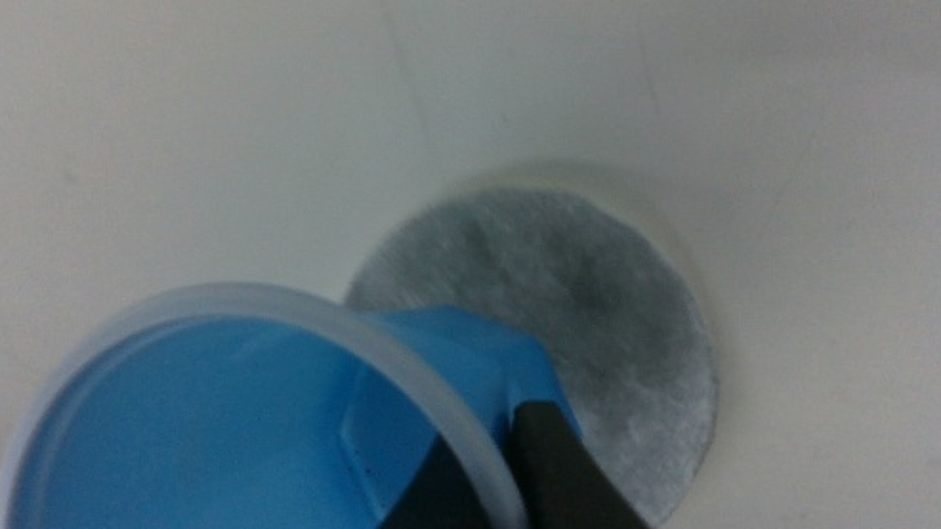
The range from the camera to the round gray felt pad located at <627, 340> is 7.1 inches.
